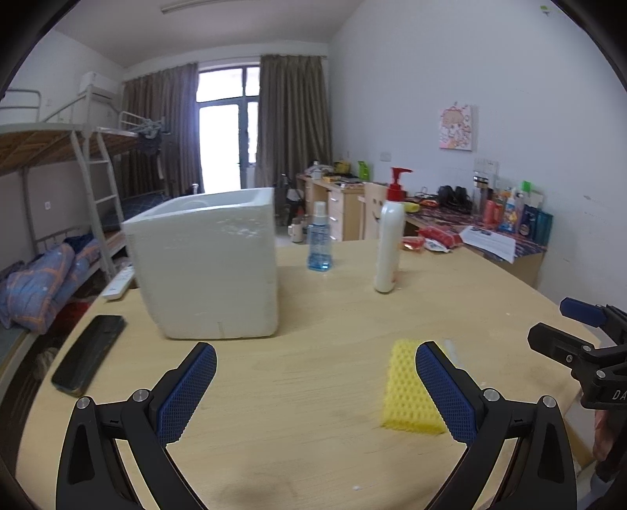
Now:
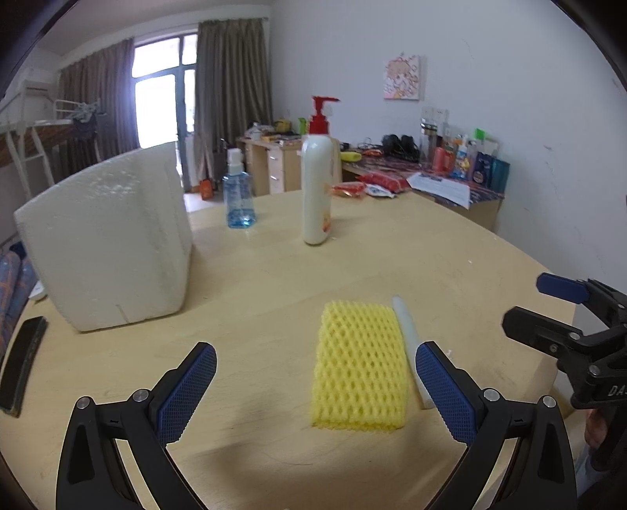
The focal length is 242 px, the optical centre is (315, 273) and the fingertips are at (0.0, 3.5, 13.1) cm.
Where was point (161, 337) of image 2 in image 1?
[257, 354]
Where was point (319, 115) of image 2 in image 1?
[396, 184]
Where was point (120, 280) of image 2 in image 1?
[229, 303]
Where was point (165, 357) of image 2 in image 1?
[262, 369]
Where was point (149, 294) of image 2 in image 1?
[252, 317]
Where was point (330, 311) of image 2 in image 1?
[399, 346]
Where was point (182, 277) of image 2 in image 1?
[278, 307]
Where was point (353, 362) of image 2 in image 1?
[414, 383]
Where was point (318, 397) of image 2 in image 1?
[389, 405]
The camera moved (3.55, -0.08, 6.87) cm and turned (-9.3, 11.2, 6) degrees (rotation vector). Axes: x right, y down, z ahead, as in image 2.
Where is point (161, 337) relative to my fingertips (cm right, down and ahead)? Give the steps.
In image 1: (257, 354)
Lens distortion: too large to triangulate
Depth: about 19.0 cm
Right of the camera: about -14.7 cm
Down from the camera: about 6.1 cm
Offset = (right, down, depth) - fingertips = (-14.7, 6.1, 19.0) - (0.0, 3.5, 13.1) = (-14.7, 2.6, 5.9) cm
Between the fingers? no
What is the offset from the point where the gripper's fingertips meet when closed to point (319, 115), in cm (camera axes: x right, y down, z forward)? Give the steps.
In image 1: (396, 184)
Lens distortion: too large to triangulate
Depth: about 25.3 cm
Right of the camera: about 0.5 cm
Down from the camera: about -19.4 cm
Offset = (right, down, depth) - fingertips = (0.5, -19.4, 25.3) - (0.0, 3.5, 13.1) = (0.5, -22.9, 12.2) cm
Between the fingers? no
